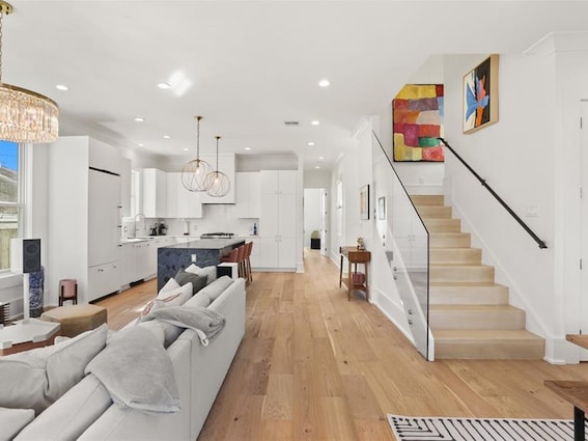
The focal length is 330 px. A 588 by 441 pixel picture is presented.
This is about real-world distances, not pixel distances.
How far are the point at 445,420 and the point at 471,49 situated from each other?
3.23 meters

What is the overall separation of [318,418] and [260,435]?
410mm

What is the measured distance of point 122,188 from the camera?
6.13 meters

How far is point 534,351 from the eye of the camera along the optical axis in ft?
10.6

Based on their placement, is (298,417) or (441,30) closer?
(298,417)

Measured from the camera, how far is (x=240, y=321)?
11.1 ft

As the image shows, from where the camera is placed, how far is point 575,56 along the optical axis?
10.3 feet

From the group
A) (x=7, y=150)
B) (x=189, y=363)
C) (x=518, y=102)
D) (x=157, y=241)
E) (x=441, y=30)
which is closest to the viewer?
(x=189, y=363)

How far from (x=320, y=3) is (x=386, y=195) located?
2.74 meters

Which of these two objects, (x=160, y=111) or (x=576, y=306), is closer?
(x=576, y=306)

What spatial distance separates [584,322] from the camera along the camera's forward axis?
3.16 metres

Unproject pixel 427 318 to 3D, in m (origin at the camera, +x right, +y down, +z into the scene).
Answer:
(1.30, 0.95, 3.26)

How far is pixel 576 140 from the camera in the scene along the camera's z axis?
10.3 ft

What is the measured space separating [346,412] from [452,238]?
10.4ft

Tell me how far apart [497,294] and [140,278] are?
6134 mm

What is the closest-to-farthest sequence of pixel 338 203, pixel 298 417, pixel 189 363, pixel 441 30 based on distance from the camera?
pixel 189 363 → pixel 298 417 → pixel 441 30 → pixel 338 203

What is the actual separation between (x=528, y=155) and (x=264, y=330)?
135 inches

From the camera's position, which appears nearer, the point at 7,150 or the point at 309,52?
the point at 309,52

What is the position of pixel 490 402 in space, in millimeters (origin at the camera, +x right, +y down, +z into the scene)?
(1431, 1329, 2457)

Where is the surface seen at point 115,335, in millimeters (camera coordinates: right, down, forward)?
(-793, 511, 1430)

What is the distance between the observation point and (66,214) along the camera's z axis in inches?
195

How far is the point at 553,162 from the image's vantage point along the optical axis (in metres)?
3.16

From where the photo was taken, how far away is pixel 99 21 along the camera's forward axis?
2.69m
